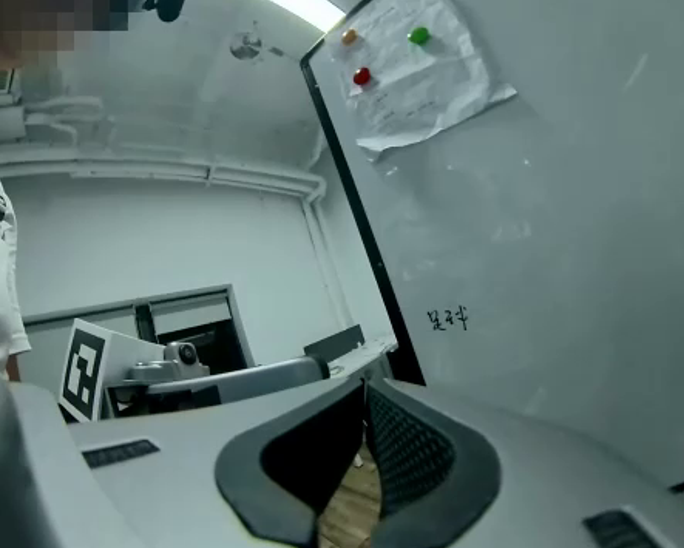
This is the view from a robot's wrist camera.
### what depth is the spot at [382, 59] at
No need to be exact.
Around 26 cm.

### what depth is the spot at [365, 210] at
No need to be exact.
Around 32 cm.

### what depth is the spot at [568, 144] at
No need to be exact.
Around 15 cm.

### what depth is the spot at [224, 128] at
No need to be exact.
Around 233 cm.

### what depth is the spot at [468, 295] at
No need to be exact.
Around 24 cm.

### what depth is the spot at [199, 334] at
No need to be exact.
Around 204 cm.

